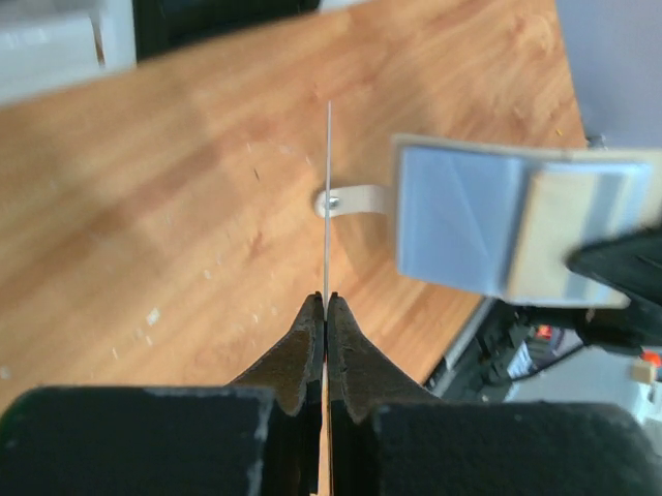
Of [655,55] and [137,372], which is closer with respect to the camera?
[137,372]

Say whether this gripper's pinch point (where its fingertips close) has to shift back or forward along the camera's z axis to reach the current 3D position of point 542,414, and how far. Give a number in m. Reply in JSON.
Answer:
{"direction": "back", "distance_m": 0.116}

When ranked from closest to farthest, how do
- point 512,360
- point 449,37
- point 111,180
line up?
point 111,180 → point 449,37 → point 512,360

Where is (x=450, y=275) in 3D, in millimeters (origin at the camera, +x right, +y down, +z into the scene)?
(80, 18, 298)

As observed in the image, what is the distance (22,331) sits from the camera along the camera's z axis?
20.6cm

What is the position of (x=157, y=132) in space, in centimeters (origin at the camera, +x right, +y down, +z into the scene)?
(-9.4, -6.3, 24.2)

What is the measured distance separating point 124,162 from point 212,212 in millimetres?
55

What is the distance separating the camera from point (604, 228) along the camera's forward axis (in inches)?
10.01

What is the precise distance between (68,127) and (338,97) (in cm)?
17.9

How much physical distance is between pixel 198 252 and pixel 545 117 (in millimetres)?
465

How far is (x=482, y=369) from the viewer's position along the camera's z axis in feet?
1.532

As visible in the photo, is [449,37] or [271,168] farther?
[449,37]

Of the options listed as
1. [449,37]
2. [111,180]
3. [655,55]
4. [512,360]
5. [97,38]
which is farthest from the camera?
[655,55]

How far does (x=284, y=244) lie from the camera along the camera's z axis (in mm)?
299

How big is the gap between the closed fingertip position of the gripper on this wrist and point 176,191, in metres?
0.141

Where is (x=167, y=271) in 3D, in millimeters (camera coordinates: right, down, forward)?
(-91, 13, 249)

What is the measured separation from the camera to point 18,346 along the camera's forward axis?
0.205 m

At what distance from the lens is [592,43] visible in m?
0.585

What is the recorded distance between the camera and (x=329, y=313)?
0.123m

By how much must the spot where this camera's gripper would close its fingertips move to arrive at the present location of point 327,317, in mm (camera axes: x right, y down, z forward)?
(0, 0, -29)

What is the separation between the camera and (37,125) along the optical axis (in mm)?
206

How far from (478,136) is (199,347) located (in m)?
0.334

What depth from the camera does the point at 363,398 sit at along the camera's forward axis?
0.071 metres

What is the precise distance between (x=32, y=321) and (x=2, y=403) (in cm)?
3.8

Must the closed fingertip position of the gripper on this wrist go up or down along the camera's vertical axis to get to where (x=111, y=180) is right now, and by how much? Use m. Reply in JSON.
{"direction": "up", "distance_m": 0.054}
